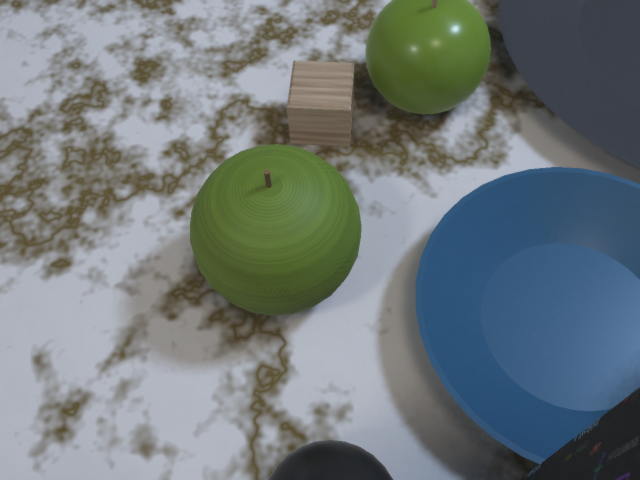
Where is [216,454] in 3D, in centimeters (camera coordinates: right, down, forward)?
(-4.7, 9.8, 30.6)

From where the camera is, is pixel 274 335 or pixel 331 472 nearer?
pixel 331 472

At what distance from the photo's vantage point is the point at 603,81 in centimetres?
40.4

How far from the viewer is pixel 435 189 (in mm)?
374

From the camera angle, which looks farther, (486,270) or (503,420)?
(486,270)

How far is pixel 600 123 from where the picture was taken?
0.375m

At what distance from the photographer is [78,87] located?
1.374 ft

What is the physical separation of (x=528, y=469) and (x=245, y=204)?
173mm

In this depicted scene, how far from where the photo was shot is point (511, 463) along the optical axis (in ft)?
0.985

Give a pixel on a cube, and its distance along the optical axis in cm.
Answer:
(321,103), 36.2 cm

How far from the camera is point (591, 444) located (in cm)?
19.3

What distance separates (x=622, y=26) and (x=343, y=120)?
203mm

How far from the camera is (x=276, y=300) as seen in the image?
29.5 centimetres

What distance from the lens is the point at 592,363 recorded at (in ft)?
1.043

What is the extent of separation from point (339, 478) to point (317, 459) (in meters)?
0.012

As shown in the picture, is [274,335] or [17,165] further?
[17,165]

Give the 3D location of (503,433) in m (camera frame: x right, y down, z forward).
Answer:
(0.078, 0.083, 0.284)

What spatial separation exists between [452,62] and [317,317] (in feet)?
0.496
